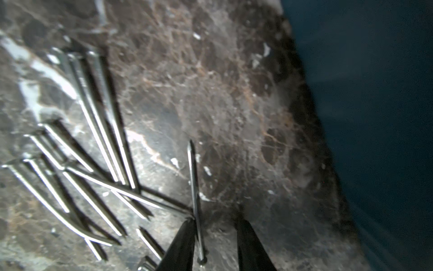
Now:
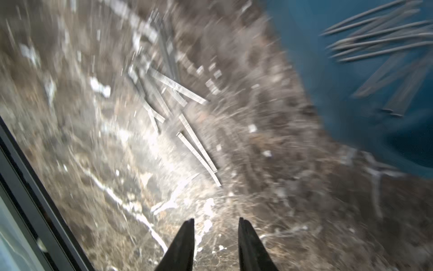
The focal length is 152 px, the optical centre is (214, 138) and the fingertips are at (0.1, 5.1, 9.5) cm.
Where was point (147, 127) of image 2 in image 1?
[80, 250]
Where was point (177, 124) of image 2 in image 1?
[137, 246]
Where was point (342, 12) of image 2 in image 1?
out of view
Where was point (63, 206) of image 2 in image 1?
out of view
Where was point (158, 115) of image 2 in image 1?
[97, 236]
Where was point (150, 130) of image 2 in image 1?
[88, 255]
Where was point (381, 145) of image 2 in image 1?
out of view
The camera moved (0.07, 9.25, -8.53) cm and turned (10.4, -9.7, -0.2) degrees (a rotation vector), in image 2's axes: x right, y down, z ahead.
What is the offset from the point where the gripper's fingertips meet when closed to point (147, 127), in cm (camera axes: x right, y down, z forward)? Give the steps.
Same point in image 1: (80, 250)
Lens distortion: small
With the camera's turn undone = (80, 250) rotated by (-10.4, 9.7, 0.2) degrees = (104, 279)
Disparity in y = 279 − 127 = 152 px
Pixels from centre = 279 − 138 = 141 px
Depth = (focal length × move down − pixels from centre × move ahead) ÷ disparity = (152 × 9.25 − 141 × (-8.53)) ÷ 152 = (1406 − (-1202.73)) ÷ 152 = 2608.73 ÷ 152 = 17.2 cm
Right of the camera = (x − centre x) × depth ÷ focal length = (147 − 214) × 17.2 ÷ 152 = -7.6 cm
Down from the camera = (y − centre y) × depth ÷ focal length = (127 − 138) × 17.2 ÷ 152 = -1.2 cm
From the fingertips = (right, down, depth) − fingertips = (-7.6, -1.2, 17.2) − (0.1, 5.1, 9.5) = (-7.7, -6.3, 7.7) cm
Would the fingertips close on that exact spot? no
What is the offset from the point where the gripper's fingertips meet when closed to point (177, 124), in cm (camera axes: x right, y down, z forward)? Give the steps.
Same point in image 1: (137, 246)
Lens distortion: small
With the camera's turn undone = (137, 246) rotated by (-10.4, 9.7, 0.2) degrees = (157, 283)
Disparity in y = 283 − 124 = 159 px
Pixels from centre = 283 − 138 = 145 px
Depth = (focal length × move down − pixels from centre × move ahead) ÷ disparity = (152 × 9.25 − 145 × (-8.53)) ÷ 159 = (1406 − (-1236.85)) ÷ 159 = 2642.85 ÷ 159 = 16.6 cm
Right of the camera ≈ -4.0 cm
Down from the camera ≈ -1.4 cm
From the fingertips = (right, down, depth) − fingertips = (-4.0, -1.4, 16.6) − (0.1, 5.1, 9.5) = (-4.1, -6.5, 7.1) cm
Would the fingertips close on that exact spot? no
